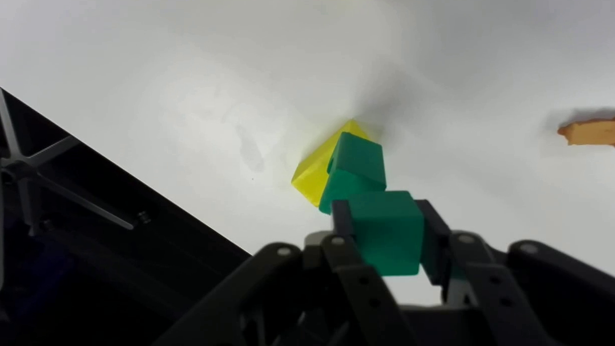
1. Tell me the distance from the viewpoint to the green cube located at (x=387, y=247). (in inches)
The depth of the green cube located at (x=387, y=247) is 5.9 in.
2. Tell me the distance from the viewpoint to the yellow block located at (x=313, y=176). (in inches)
The depth of the yellow block located at (x=313, y=176) is 10.4 in.
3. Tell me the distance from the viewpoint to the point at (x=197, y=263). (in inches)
The depth of the point at (x=197, y=263) is 51.6 in.
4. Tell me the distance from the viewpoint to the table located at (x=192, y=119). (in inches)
The depth of the table located at (x=192, y=119) is 11.5 in.
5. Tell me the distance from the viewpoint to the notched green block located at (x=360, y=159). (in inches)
The depth of the notched green block located at (x=360, y=159) is 8.4 in.
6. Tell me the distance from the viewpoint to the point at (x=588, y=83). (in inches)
The depth of the point at (x=588, y=83) is 9.4 in.
